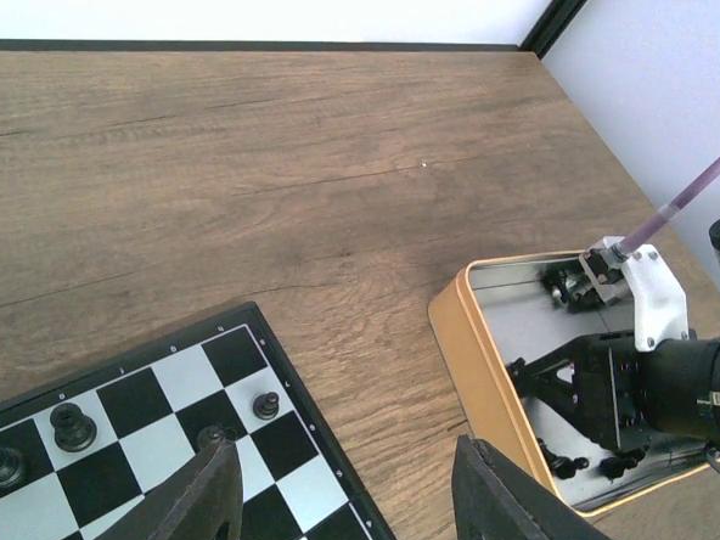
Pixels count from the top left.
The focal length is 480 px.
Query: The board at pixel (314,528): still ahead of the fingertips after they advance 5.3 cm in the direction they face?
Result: Yes.
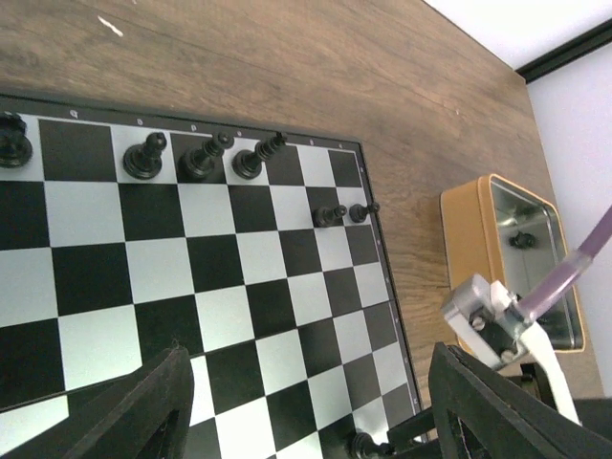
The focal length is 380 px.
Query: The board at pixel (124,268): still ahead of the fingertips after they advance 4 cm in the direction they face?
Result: Yes.
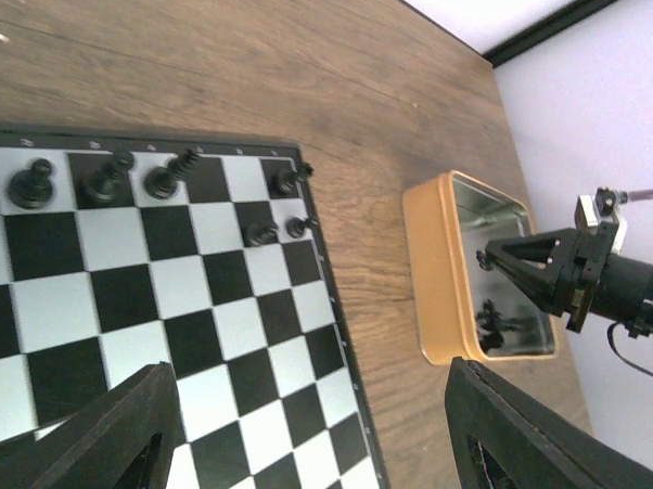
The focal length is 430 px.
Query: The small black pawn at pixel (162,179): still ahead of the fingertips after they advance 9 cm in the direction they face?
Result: Yes.
